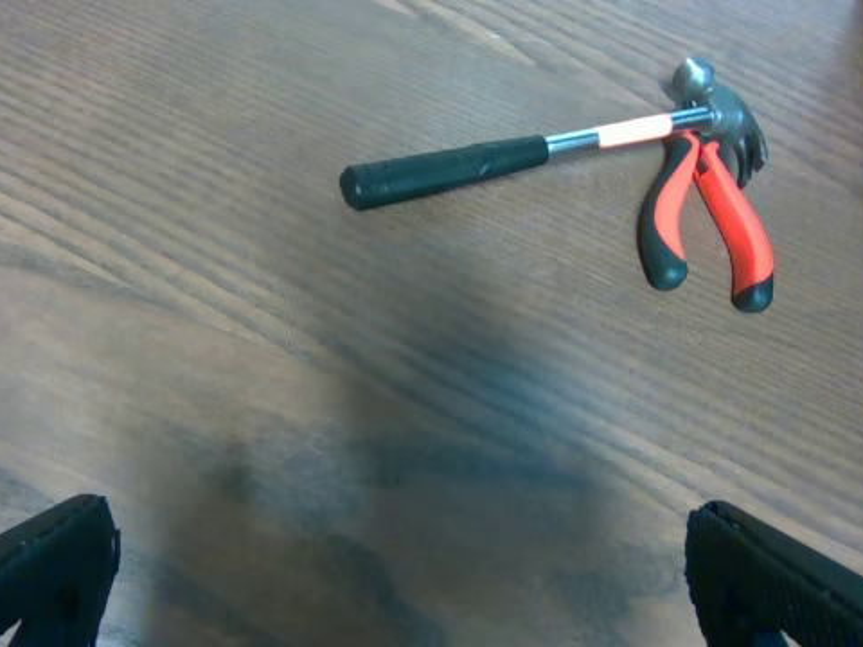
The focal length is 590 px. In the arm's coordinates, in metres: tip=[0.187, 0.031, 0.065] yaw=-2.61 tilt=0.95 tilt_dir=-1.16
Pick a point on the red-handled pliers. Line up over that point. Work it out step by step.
Red-handled pliers: at (693, 160)
Going straight down, the gripper lands at: (351, 571)
Offset right in the picture: about 0.133 m
Offset up in the picture: about 0.162 m
Picture right, in the arm's axes = (cos(yaw), sin(yaw)) = (cos(-2.61), sin(-2.61)) = (-0.862, -0.507)
Picture up, in the arm's axes = (-sin(yaw), cos(yaw)) = (0.507, -0.862)
Move = offset right * picture right + offset up * picture up = 0.133 * (-0.862, -0.507) + 0.162 * (0.507, -0.862) = (-0.033, -0.207) m
New position = tip + move = (0.187, 0.031) + (-0.033, -0.207) = (0.154, -0.176) m
Length of the move = sqrt((-0.033)^2 + (-0.207)^2) = 0.210 m
Already lined up (within 0.02 m)? 0.210 >= 0.02, so no
